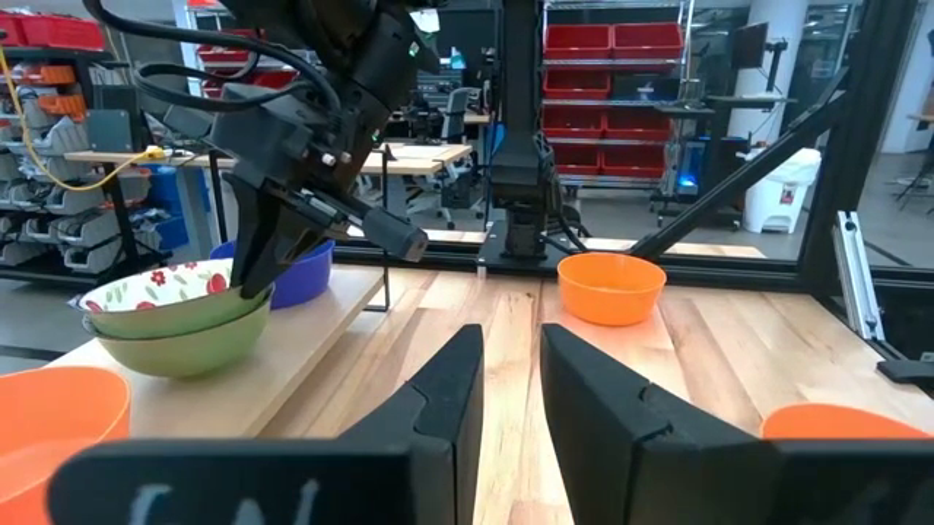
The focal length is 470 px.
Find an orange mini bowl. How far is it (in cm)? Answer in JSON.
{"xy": [610, 271], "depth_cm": 58.3}
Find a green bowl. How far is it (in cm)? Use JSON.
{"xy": [193, 355], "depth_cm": 31.2}
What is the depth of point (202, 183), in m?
2.681
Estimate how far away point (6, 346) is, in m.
2.077
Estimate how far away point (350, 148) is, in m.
0.299
